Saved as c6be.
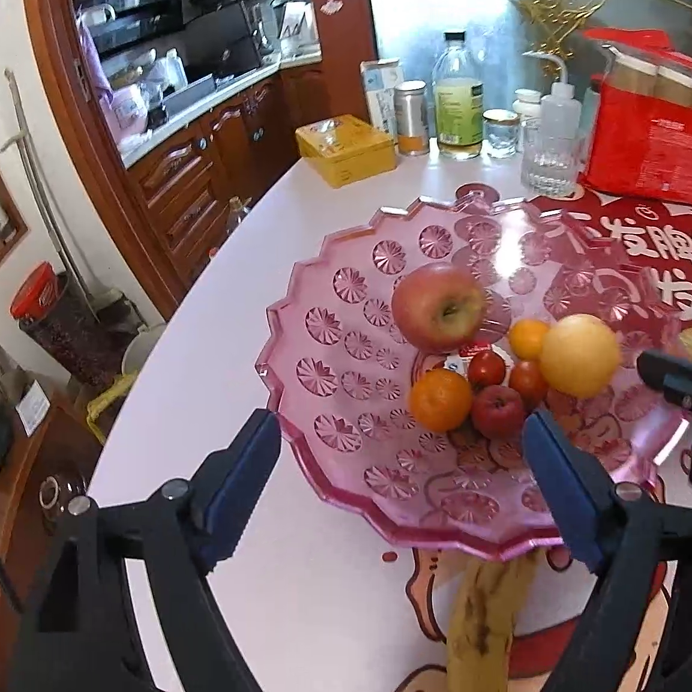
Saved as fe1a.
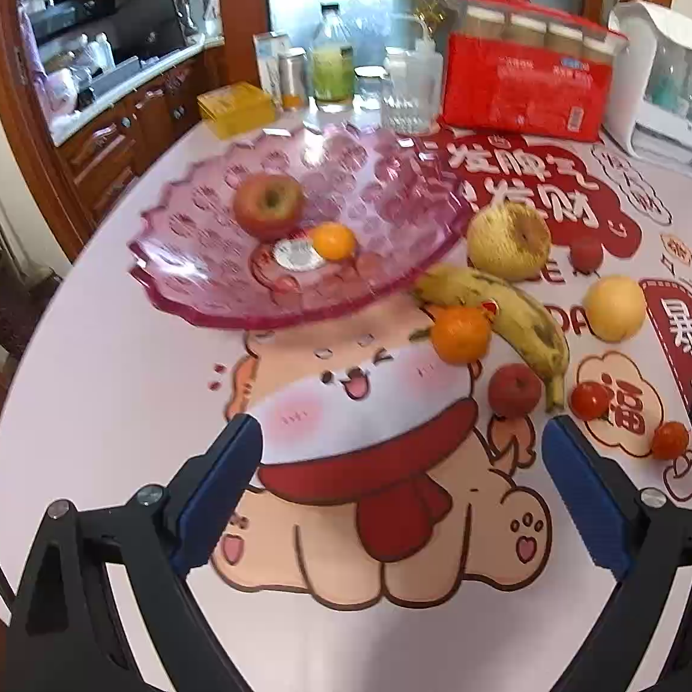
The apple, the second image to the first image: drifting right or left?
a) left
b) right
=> b
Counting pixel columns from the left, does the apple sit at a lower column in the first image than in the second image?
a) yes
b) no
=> b
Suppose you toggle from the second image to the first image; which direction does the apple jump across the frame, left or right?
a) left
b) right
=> b
